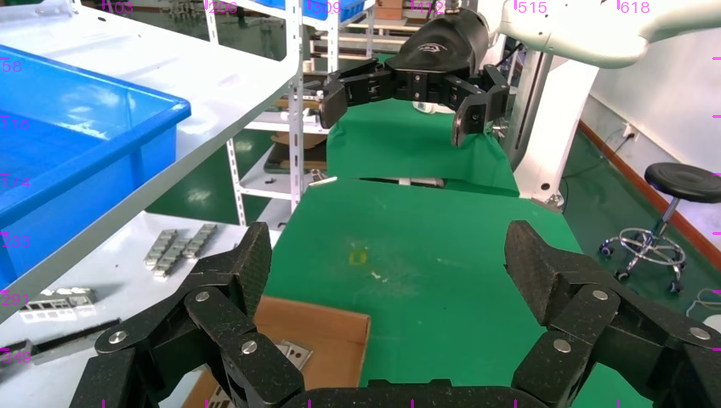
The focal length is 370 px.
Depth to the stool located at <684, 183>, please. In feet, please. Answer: 5.3
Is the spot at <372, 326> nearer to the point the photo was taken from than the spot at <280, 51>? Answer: Yes
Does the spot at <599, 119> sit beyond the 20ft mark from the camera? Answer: No
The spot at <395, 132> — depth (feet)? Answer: 4.4
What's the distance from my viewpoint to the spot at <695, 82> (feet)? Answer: 7.4
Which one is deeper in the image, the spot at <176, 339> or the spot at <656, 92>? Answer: spot at <656, 92>
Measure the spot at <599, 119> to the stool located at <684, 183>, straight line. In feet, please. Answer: 5.9
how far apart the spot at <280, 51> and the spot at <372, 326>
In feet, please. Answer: 14.0
